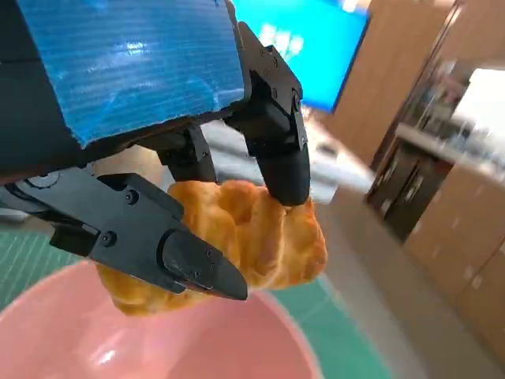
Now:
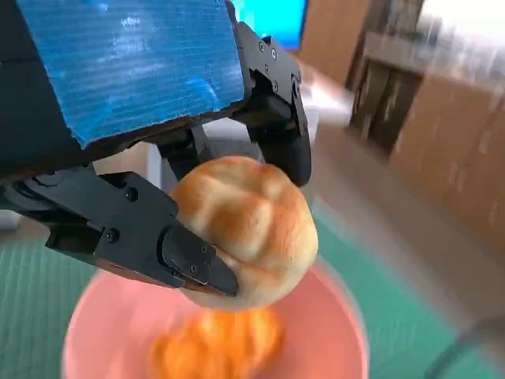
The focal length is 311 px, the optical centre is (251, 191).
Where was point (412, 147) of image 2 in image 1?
[431, 232]
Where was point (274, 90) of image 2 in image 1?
[272, 96]
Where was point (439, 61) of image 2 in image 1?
[470, 154]
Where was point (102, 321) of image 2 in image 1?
[45, 320]
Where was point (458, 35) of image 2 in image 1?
[492, 134]
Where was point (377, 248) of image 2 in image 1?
[378, 330]
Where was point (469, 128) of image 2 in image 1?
[494, 225]
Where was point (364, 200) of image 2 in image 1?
[372, 275]
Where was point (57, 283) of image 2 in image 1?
[27, 276]
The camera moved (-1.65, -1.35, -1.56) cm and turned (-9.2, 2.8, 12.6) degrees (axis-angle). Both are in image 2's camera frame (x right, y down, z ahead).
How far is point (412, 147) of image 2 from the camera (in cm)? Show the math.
Match in image 1: (431, 232)
Lens distortion: small
Without the rotation = (431, 232) rotated by (9.2, -2.8, -12.6) degrees = (411, 144)
Parallax in y = 144 − 147 = -3 px, too small to triangulate
Depth ≈ 233.0 cm
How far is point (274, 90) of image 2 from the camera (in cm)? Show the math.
Match in image 1: (272, 96)
Lens distortion: small
Without the rotation = (272, 96) rotated by (9.2, -2.8, -12.6) degrees = (229, 38)
Parallax in y = 38 − 90 = -52 px
Pixels from centre = 38 − 191 = -153 px
Depth = (focal length × move down − pixels from centre × move ahead) / parallax = (311 × (-1.35) − (-153) × (-1.56)) / (-52) = (-419.85 − 238.68) / (-52) = -658.53 / (-52) = 12.7 cm
